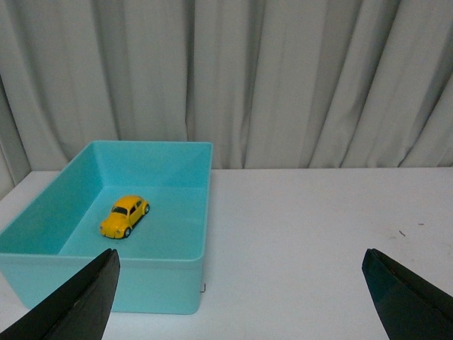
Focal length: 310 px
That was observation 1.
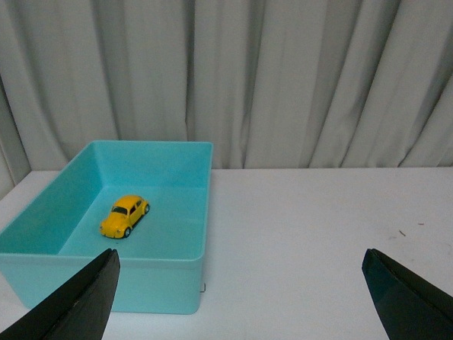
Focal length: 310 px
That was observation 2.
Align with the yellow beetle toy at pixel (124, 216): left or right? Left.
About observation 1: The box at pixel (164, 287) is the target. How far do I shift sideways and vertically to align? Left by 5.7cm / down by 19.1cm.
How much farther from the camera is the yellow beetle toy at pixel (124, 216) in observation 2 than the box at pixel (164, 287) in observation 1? 13.6cm.
